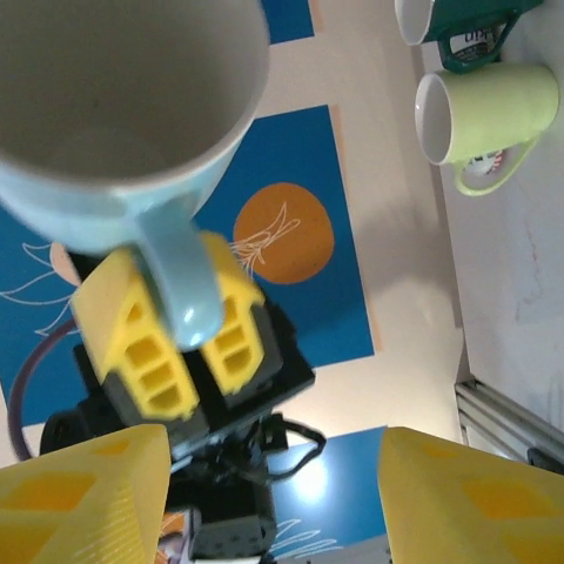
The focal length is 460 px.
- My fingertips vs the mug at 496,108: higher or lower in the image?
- In the image, the fingertips appear lower than the mug at 496,108.
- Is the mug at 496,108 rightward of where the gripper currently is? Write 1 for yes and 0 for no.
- 1
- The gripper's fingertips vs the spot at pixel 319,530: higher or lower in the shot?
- In the shot, the gripper's fingertips appear higher than the spot at pixel 319,530.
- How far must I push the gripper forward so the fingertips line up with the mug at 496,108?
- The mug at 496,108 is 35.0 centimeters ahead.
